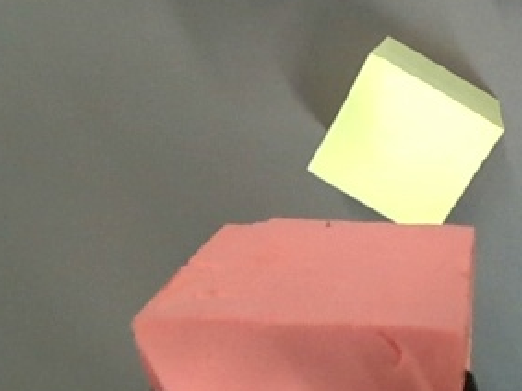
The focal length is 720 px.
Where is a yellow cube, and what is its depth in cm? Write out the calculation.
Position in the image: (404, 135)
Edges: (344, 101), (473, 177)
Span in the image = √((473 - 344)² + (177 - 101)²) = 150 px
Real span ≈ 6.3 cm
Depth = focal length × real span / span in the image = 720 × 6.3 / 150 = 30.2 cm
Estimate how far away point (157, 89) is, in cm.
37.4
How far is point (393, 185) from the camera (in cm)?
30.9
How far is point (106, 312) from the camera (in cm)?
41.7
